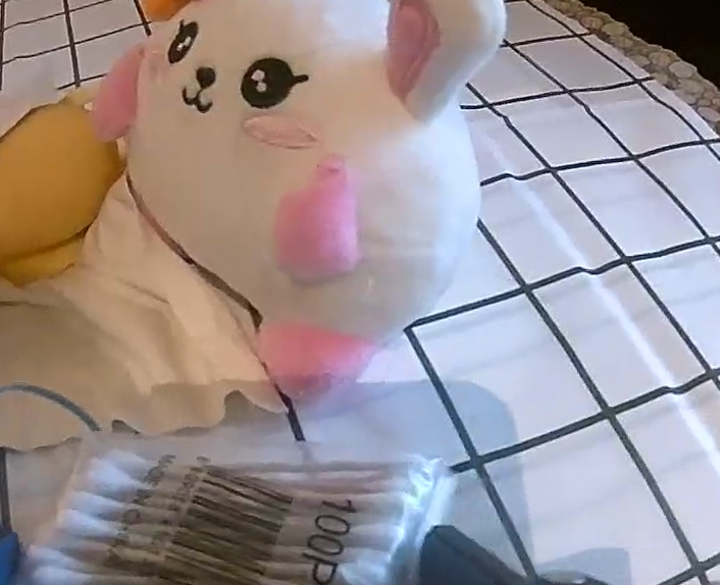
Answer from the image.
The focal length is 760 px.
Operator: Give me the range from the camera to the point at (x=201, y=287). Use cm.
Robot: 18.2
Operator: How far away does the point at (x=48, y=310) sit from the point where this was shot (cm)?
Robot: 18.9
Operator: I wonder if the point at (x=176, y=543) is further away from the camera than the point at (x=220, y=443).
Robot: no
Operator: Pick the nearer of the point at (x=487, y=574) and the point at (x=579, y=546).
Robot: point at (x=487, y=574)
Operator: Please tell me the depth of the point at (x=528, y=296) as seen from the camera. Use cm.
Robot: 20.6
